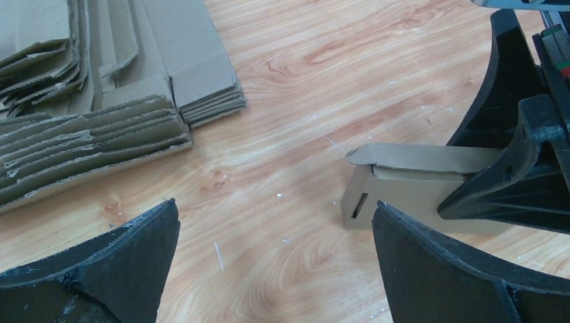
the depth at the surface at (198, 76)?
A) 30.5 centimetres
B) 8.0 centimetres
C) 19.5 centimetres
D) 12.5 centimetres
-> A
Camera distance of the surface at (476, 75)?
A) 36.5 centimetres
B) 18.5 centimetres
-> A
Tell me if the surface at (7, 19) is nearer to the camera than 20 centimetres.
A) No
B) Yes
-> A
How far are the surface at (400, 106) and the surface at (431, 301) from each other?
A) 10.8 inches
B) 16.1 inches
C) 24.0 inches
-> A
